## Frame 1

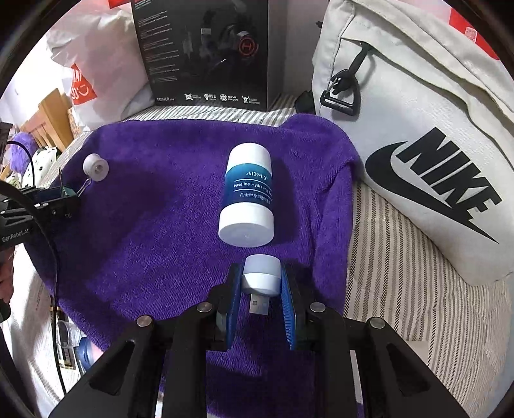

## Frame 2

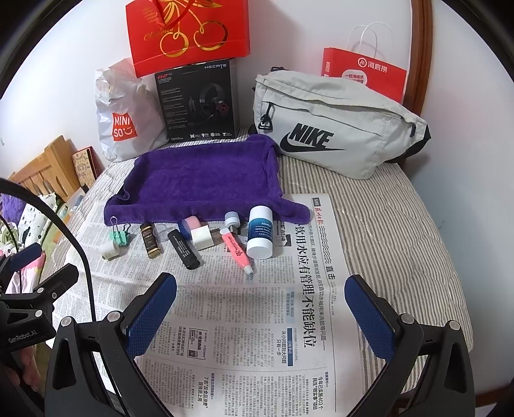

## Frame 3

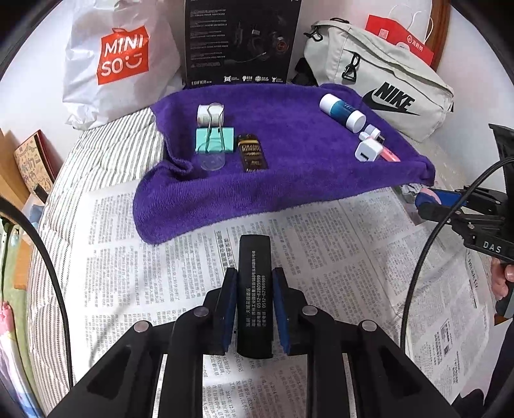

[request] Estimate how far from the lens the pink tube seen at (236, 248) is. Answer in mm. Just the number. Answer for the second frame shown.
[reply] 278
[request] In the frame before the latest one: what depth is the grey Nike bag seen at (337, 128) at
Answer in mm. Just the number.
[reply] 346
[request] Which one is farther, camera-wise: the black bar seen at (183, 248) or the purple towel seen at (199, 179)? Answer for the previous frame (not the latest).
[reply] purple towel
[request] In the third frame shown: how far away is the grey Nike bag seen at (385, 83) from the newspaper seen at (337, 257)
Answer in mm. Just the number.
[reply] 370
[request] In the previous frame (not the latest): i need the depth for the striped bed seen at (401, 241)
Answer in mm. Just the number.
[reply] 288
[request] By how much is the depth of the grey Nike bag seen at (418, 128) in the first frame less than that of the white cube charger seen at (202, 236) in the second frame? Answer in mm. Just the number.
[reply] 180
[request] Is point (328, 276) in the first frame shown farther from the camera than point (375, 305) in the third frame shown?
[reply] Nope.
